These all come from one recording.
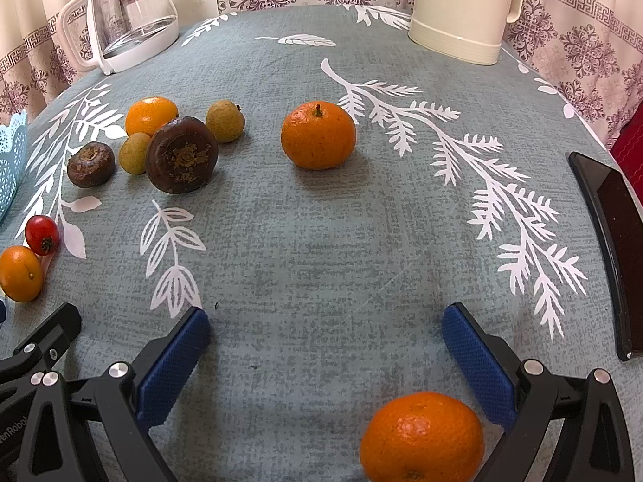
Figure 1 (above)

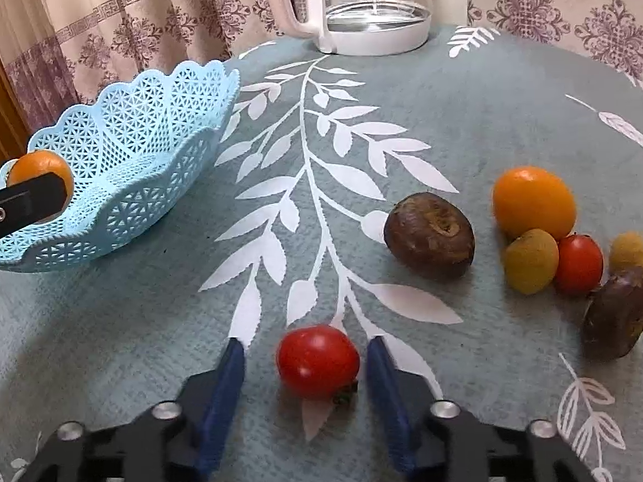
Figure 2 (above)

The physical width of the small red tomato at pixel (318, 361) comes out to 2.7 cm.
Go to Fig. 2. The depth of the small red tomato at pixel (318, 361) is 10.8 cm.
